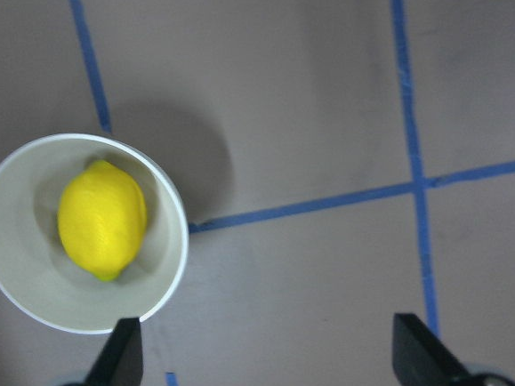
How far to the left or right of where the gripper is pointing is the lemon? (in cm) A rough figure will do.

left 11

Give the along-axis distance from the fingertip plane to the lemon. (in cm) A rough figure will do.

15

